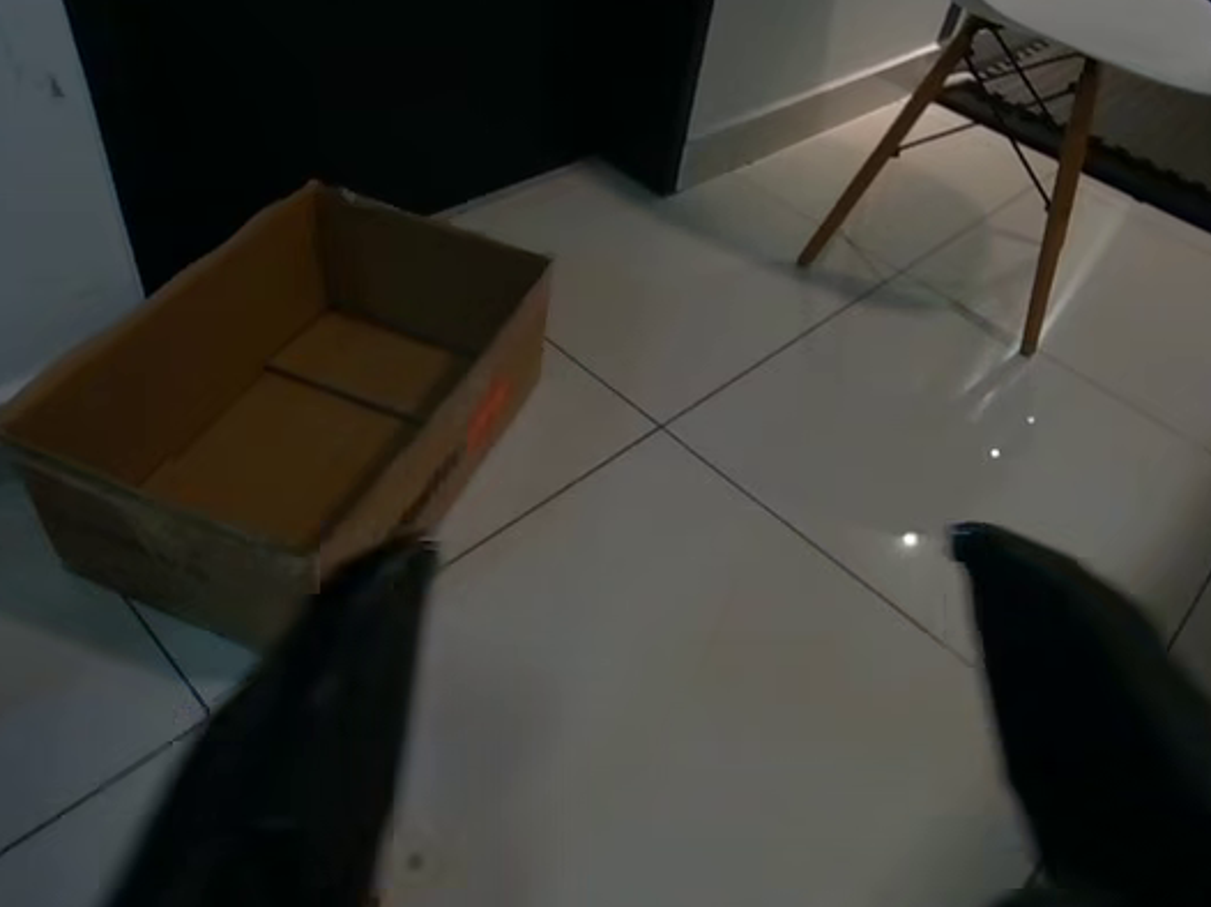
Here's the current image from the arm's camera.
Query: What's the span of the cardboard box along its longest direction in m?
Result: approximately 0.529 m
Query: Tell me the distance from the camera to the cardboard box. Measure in m.
Result: approximately 1.056 m
